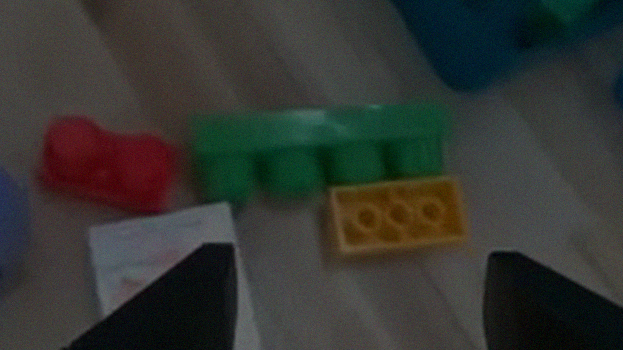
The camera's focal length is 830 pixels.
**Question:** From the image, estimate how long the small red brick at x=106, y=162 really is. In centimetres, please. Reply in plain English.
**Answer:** The estimated length of the small red brick at x=106, y=162 is 6.0 cm.

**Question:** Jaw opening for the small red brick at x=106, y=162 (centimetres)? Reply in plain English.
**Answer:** From the image, the width of the small red brick at x=106, y=162 is estimated at 3.6 cm.

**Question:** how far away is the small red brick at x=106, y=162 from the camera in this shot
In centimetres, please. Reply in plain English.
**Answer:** From the viewpoint of this photo, the small red brick at x=106, y=162 is 37.4 cm away.

